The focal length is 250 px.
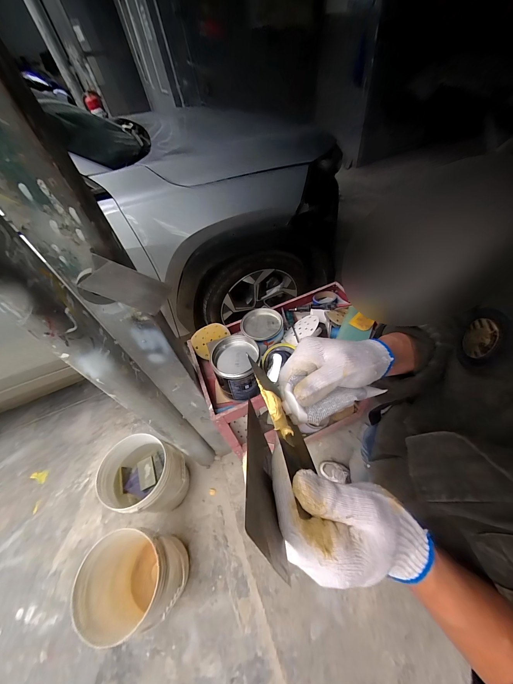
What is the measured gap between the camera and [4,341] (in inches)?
42.40

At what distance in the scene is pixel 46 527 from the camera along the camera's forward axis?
1.30 meters

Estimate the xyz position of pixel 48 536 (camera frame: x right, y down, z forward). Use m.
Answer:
(-1.050, 0.982, 1.284)

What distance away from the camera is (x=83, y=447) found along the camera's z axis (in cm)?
148.7

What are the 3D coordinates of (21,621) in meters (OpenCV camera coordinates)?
(-1.006, 1.197, 1.091)

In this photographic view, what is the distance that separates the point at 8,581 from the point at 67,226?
1.74 metres

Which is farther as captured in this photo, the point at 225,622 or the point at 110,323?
the point at 225,622

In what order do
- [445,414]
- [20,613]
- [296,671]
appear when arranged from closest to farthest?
[445,414], [296,671], [20,613]

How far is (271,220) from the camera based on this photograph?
1175 millimetres

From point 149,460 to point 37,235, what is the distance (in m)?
1.07

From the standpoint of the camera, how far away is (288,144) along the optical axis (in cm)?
123.5

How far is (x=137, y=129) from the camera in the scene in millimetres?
1460

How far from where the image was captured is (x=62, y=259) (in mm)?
417

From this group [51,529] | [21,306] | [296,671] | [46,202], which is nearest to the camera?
[46,202]

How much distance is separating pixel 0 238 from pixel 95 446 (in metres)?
1.40

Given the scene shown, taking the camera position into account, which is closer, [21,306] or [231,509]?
[21,306]

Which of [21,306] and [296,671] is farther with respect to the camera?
[296,671]

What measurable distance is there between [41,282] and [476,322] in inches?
25.25

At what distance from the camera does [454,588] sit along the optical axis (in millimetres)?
197

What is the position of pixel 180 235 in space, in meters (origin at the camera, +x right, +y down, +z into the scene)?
(-0.360, -0.509, 1.213)

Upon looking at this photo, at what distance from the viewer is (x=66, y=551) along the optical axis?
1.21 metres

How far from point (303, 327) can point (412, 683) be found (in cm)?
122.6

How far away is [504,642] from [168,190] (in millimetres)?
1318
